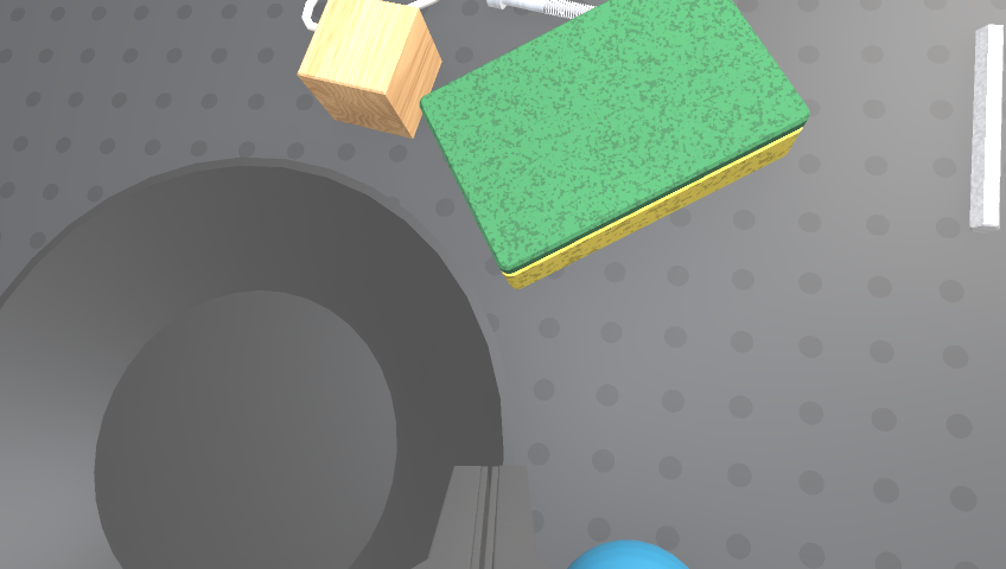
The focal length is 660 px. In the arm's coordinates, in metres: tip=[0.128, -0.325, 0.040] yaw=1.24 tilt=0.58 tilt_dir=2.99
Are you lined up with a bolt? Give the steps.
Bolt: at (545, 6)
Going straight down, the gripper lands at: (507, 489)
Offset right in the picture ≈ 0.012 m
Offset up in the picture ≈ 0.164 m
Picture right, in the arm's axes = (cos(yaw), sin(yaw)) = (cos(1.24), sin(1.24)) = (0.325, 0.946)
Picture up, in the arm's axes = (-sin(yaw), cos(yaw)) = (-0.946, 0.325)
Move = offset right * picture right + offset up * picture up = 0.012 * (0.325, 0.946) + 0.164 * (-0.946, 0.325) = (-0.151, 0.065) m
New position = tip + move = (0.128, -0.325) + (-0.151, 0.065) = (-0.023, -0.260) m
Length of the move = sqrt((-0.151)^2 + 0.065^2) = 0.164 m
Lined up (within 0.02 m)? 0.164 >= 0.02, so no
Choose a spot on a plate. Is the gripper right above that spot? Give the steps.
Plate: at (241, 378)
Going straight down, the gripper lands at: (507, 489)
Offset right in the picture ≈ -0.093 m
Offset up in the picture ≈ 0.035 m
Picture right, in the arm's axes = (cos(yaw), sin(yaw)) = (cos(1.24), sin(1.24)) = (0.325, 0.946)
Picture up, in the arm's axes = (-sin(yaw), cos(yaw)) = (-0.946, 0.325)
Move = offset right * picture right + offset up * picture up = -0.093 * (0.325, 0.946) + 0.035 * (-0.946, 0.325) = (-0.063, -0.077) m
New position = tip + move = (0.128, -0.325) + (-0.063, -0.077) = (0.065, -0.402) m
Length of the move = sqrt((-0.063)^2 + (-0.077)^2) = 0.099 m
Lined up (within 0.02 m)? 0.099 >= 0.02, so no
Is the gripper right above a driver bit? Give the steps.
Driver bit: at (987, 129)
Going straight down, the gripper lands at: (507, 489)
Offset right in the picture ≈ 0.145 m
Offset up in the picture ≈ 0.104 m
Picture right, in the arm's axes = (cos(yaw), sin(yaw)) = (cos(1.24), sin(1.24)) = (0.325, 0.946)
Picture up, in the arm's axes = (-sin(yaw), cos(yaw)) = (-0.946, 0.325)
Move = offset right * picture right + offset up * picture up = 0.145 * (0.325, 0.946) + 0.104 * (-0.946, 0.325) = (-0.051, 0.171) m
New position = tip + move = (0.128, -0.325) + (-0.051, 0.171) = (0.077, -0.154) m
Length of the move = sqrt((-0.051)^2 + 0.171^2) = 0.178 m
Lined up (within 0.02 m)? 0.178 >= 0.02, so no
